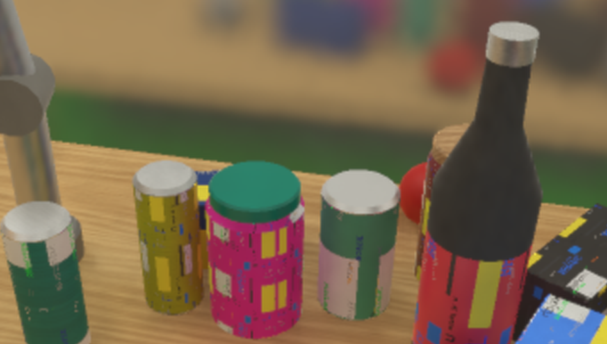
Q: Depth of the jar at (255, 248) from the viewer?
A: About 26.6 inches.
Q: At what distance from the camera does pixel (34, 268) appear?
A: About 25.3 inches.
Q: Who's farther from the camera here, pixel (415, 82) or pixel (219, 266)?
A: Pixel (415, 82).
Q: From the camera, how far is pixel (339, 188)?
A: About 28.3 inches.
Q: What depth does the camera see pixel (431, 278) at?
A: About 24.5 inches.
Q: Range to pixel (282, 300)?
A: About 28.1 inches.
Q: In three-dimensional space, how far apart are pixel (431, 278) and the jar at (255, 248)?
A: About 5.6 inches.
